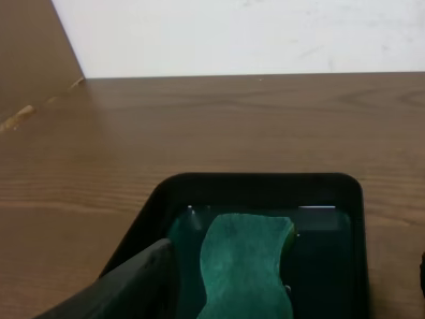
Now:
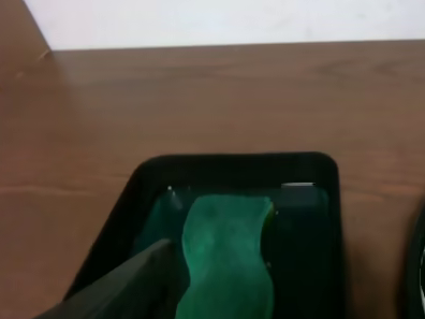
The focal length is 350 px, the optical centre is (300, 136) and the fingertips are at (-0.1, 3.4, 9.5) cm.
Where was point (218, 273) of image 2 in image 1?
[235, 293]
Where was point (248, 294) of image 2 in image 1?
[266, 316]
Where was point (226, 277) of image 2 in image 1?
[244, 297]
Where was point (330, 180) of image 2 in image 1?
[352, 204]
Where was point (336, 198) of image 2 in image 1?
[359, 221]
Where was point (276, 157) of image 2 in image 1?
[298, 177]
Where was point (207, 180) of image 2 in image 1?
[227, 201]
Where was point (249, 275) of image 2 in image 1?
[267, 296]
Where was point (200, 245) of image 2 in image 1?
[217, 263]
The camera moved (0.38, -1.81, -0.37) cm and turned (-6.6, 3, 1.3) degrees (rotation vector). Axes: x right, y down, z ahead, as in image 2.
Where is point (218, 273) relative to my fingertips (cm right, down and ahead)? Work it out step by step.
In image 1: (235, 293)
Lens distortion: small
Corrected for the turn = (235, 293) rotated by (6.6, -3, -1.3) degrees = (222, 250)
Shift in y = 250 - 273 = -23 px
Pixels from centre = 250 - 136 = 114 px
Depth = (focal length * move down - pixels from centre * move ahead) / shift = (350 * (-1.81) - 114 * (-0.37)) / (-23) = (-633.5 - (-42.18)) / (-23) = -591.32 / (-23) = 25.7 cm
Right of the camera ~ -6.1 cm
Down from the camera ~ 10.2 cm
From the fingertips = (right, down, depth) - fingertips = (-6.1, 10.2, 25.7) - (-0.1, 3.4, 9.5) = (-6.0, 6.8, 16.2) cm
Between the fingers? no
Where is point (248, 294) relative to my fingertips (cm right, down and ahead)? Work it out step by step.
In image 1: (266, 316)
Lens distortion: small
Corrected for the turn = (266, 316) rotated by (6.6, -3, -1.3) degrees = (253, 269)
Shift in y = 269 - 294 = -25 px
Pixels from centre = 269 - 136 = 133 px
Depth = (focal length * move down - pixels from centre * move ahead) / shift = (350 * (-1.81) - 133 * (-0.37)) / (-25) = (-633.5 - (-49.21)) / (-25) = -584.29 / (-25) = 23.4 cm
Right of the camera = (x - centre x) * depth / focal length = (248 - 300) * 23.4 / 350 = -3.5 cm
Down from the camera = (y - centre y) * depth / focal length = (294 - 136) * 23.4 / 350 = 10.6 cm
From the fingertips = (right, down, depth) - fingertips = (-3.5, 10.6, 23.4) - (-0.1, 3.4, 9.5) = (-3.4, 7.2, 13.9) cm
Between the fingers? no
